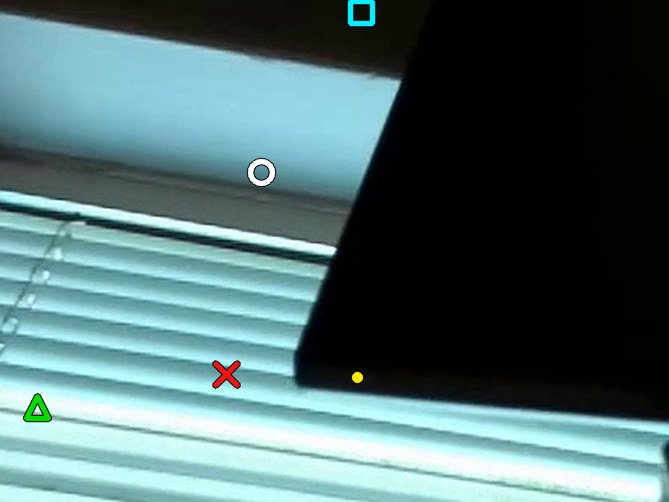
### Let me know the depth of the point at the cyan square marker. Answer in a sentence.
The point at the cyan square marker sits about 83.9 centimetres away.

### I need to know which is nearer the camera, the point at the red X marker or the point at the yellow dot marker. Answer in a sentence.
It's the point at the yellow dot marker.

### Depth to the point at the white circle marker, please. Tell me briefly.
Around 74.1 centimetres.

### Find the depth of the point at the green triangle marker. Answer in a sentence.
The point at the green triangle marker sits about 54.5 centimetres away.

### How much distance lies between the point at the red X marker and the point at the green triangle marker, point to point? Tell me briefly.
Just about 8.3 centimetres.

